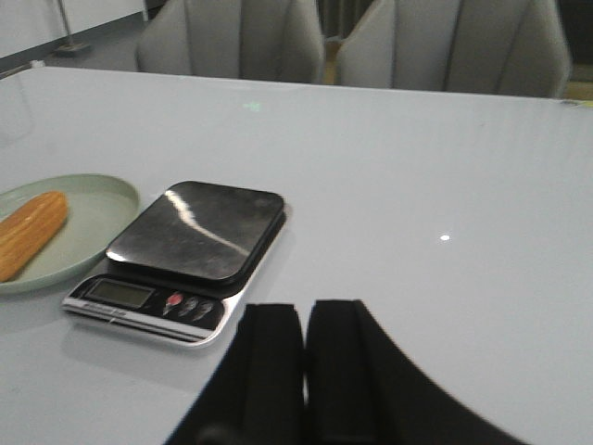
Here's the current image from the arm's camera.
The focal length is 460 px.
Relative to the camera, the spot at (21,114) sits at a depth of 826 millimeters.
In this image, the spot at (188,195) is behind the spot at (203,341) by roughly 147 millimeters.
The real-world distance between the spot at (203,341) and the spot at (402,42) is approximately 920 millimeters.
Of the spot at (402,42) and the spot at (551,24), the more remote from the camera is the spot at (402,42).
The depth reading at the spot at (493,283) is 419 millimeters.
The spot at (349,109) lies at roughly 777 millimeters from the camera.
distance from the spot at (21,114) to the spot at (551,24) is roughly 1008 millimeters
